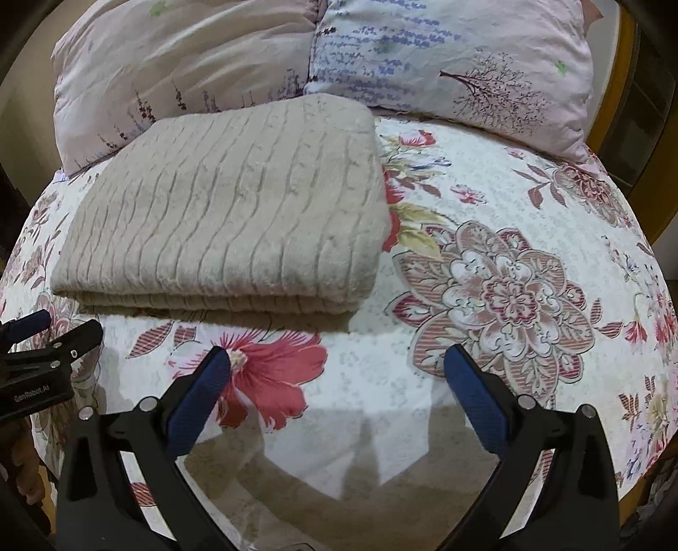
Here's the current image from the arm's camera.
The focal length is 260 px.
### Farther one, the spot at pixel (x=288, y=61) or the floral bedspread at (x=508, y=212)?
The spot at pixel (x=288, y=61)

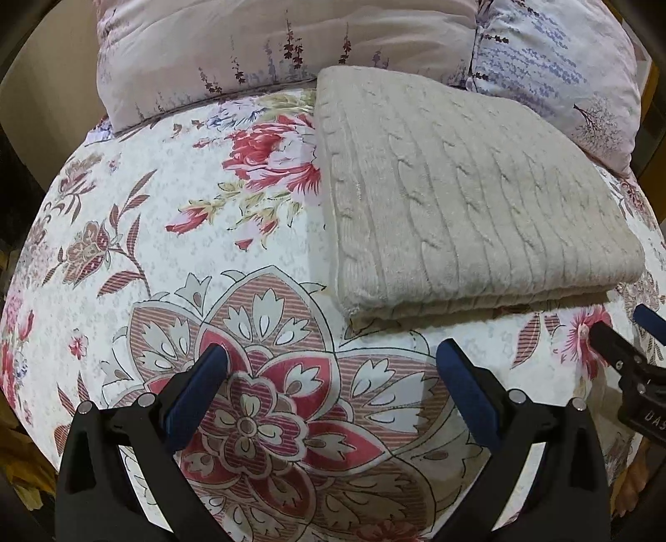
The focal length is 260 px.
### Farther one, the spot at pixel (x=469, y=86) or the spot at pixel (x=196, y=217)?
The spot at pixel (x=469, y=86)

